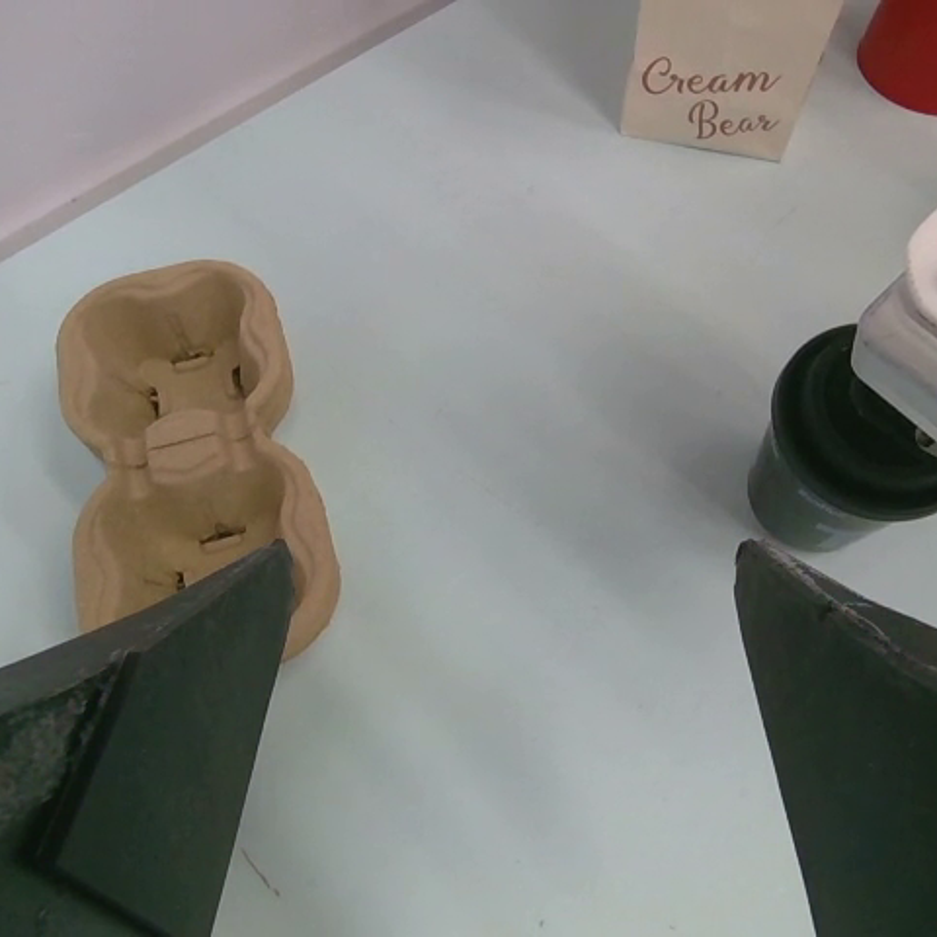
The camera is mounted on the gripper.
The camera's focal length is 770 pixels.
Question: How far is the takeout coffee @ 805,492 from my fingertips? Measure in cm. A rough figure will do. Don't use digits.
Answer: Twenty-one centimetres.

